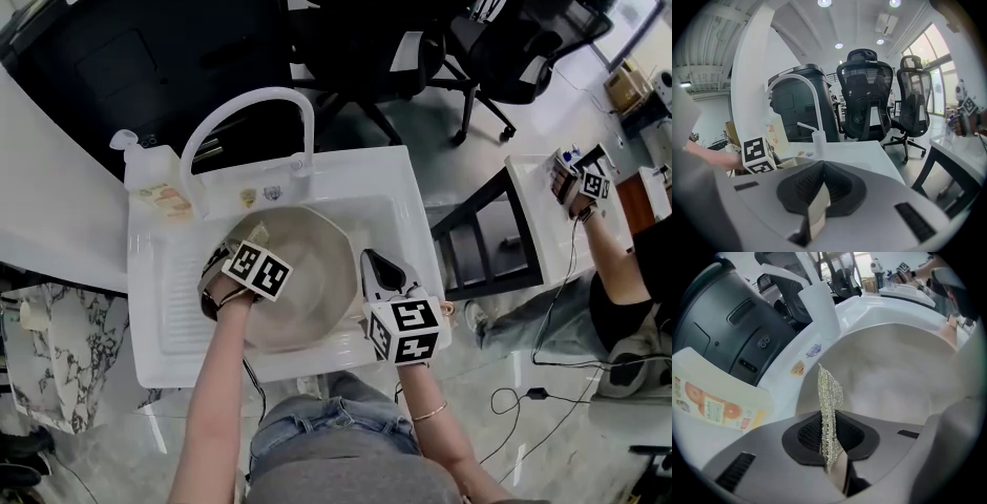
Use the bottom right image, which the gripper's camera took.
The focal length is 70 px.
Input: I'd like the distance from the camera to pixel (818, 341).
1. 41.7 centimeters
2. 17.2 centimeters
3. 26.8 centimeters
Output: 2
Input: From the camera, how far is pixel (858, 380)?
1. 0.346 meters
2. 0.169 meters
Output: 2
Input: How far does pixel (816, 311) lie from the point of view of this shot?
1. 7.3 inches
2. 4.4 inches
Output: 2
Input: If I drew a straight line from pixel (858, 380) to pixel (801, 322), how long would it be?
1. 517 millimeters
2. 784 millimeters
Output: 1
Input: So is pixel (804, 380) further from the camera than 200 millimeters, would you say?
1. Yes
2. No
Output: 2
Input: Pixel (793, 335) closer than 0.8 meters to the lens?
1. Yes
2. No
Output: 1
